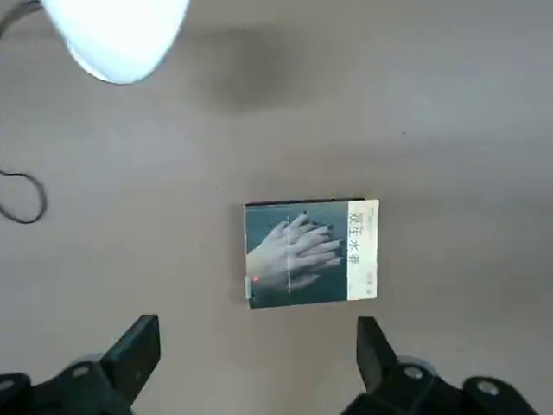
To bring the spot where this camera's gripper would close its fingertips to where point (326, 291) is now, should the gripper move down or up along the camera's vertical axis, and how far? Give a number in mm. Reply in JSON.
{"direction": "down", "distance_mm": 77}

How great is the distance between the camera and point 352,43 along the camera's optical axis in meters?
0.492

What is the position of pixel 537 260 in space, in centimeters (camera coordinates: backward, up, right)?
(-57.2, -8.3, 44.6)

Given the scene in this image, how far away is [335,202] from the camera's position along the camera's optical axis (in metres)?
0.517

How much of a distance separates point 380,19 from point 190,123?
0.319 metres

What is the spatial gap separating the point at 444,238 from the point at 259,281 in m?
0.315

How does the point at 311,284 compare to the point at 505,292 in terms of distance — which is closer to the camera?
the point at 311,284

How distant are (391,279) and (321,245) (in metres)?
0.144

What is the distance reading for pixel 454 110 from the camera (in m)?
0.518

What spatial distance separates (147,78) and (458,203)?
523 millimetres

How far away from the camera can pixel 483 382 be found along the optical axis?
0.090 m

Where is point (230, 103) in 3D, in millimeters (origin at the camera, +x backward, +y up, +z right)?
(-498, 162, -71)

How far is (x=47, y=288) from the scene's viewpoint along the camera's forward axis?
1.748 ft

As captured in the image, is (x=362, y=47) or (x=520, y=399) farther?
(x=362, y=47)

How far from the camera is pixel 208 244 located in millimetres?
537

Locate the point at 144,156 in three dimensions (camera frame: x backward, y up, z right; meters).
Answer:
(-0.505, 0.085, -0.202)

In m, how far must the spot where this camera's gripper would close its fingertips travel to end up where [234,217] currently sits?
0.384

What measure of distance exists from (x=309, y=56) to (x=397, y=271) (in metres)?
0.370

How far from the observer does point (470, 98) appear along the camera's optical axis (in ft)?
1.693

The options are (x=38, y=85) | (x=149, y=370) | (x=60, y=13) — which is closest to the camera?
(x=149, y=370)

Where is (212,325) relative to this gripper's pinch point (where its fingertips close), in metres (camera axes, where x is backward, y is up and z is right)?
(-0.405, -0.139, -0.101)

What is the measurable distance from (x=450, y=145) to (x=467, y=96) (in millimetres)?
78

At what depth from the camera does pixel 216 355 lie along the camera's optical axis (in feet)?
1.872

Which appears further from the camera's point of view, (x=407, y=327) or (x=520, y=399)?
(x=407, y=327)

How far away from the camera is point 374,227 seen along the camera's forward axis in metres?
0.532

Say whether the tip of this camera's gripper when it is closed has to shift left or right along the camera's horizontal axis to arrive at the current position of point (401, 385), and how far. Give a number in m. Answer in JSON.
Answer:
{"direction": "right", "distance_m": 0.042}

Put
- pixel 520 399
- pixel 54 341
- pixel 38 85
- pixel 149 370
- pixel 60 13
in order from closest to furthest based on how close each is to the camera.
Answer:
pixel 520 399, pixel 149 370, pixel 60 13, pixel 38 85, pixel 54 341
